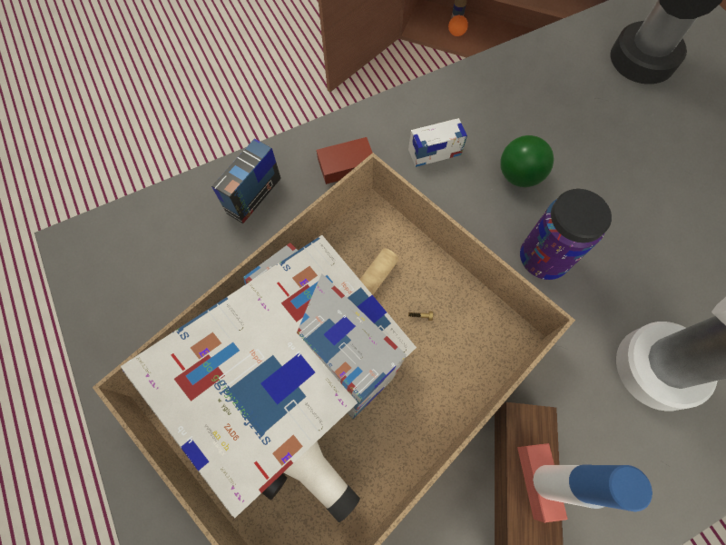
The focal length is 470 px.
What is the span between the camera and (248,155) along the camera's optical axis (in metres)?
0.583

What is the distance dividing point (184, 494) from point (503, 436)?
0.320 metres

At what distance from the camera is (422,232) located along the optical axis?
24.23 inches

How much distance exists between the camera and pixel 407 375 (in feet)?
1.790

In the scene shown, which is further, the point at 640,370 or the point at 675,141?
the point at 675,141

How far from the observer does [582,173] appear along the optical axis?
0.651 metres

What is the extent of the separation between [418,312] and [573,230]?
0.639 ft

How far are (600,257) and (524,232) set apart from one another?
0.325ft

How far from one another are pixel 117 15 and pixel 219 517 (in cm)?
200.0

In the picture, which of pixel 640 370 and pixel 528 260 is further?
pixel 528 260

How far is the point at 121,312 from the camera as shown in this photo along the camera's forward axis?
1.899 ft

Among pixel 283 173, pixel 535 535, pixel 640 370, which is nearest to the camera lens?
pixel 535 535

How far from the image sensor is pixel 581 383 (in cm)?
54.4

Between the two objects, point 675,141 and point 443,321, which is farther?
point 675,141

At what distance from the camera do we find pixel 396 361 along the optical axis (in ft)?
1.511

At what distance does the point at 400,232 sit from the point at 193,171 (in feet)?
0.991

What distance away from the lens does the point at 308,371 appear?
1.485ft

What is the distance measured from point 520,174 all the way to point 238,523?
20.45 inches

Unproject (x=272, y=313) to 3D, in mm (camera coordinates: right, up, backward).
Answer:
(-89, -41, -464)

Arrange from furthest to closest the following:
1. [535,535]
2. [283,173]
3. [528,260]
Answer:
[283,173], [528,260], [535,535]

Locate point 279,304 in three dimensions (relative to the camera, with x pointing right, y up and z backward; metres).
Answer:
(-0.084, -0.032, -0.469)

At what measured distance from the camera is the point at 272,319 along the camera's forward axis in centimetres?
46.1

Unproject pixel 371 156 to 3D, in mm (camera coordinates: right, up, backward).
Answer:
(11, 141, -574)
